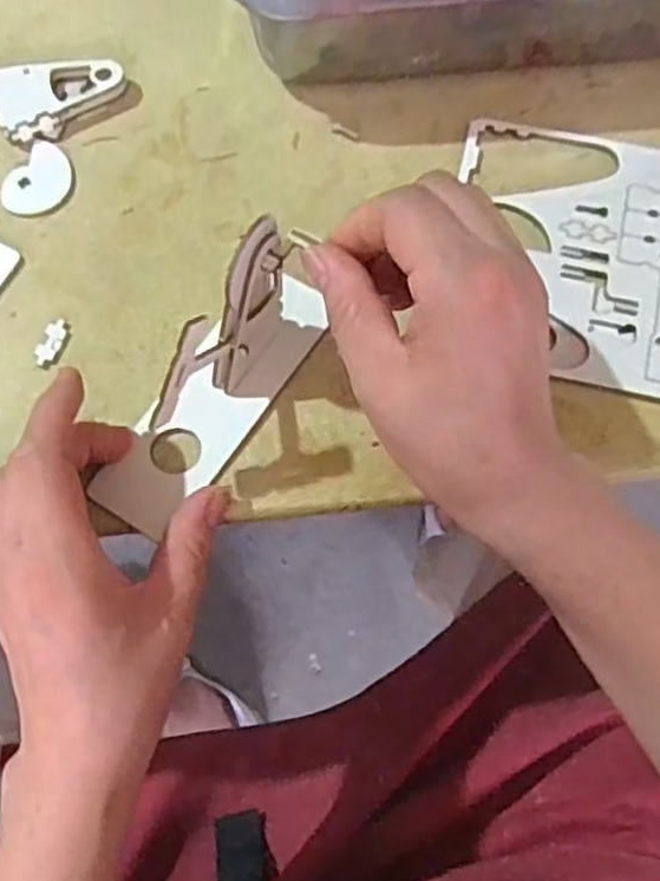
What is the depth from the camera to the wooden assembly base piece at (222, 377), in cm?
34.5
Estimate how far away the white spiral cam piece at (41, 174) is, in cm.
41.8
